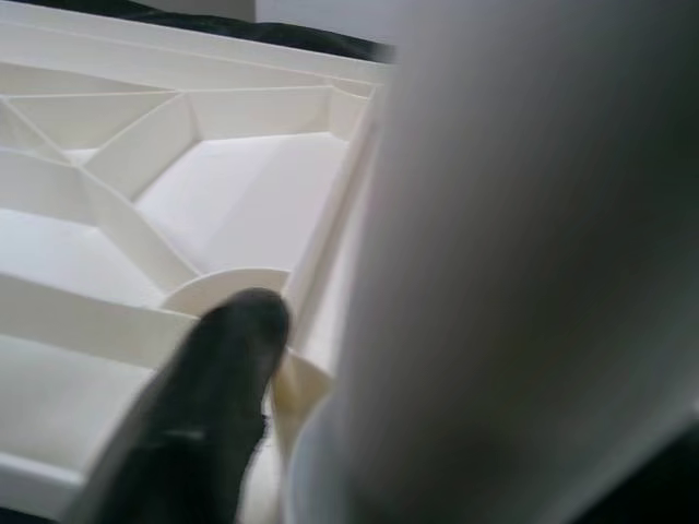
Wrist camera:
3D distance between the leg at (502, 274) and point (513, 368):
1.7cm
3D distance between point (638, 420) and point (526, 456):
2.0cm
3D distance between point (494, 419) and point (559, 371):
1.2cm
3D distance between point (412, 377) and point (552, 202):
3.0cm
camera-to-point (559, 371) distance:
6.2cm
distance camera to the leg at (502, 274):
5.3cm
point (412, 377) depth (from camera):
6.3cm
sensor-to-point (494, 419) distance:
6.7cm
